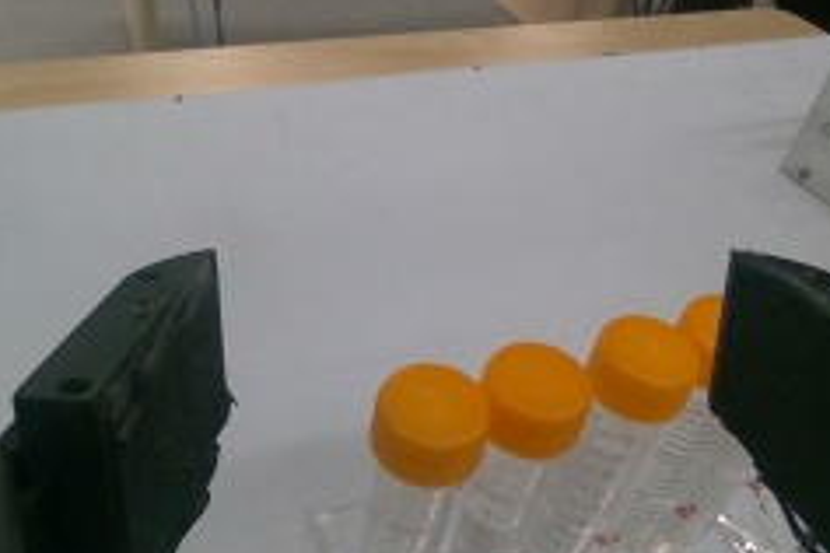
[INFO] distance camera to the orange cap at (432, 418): 13.1 cm
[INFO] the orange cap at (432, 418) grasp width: 1.9 cm
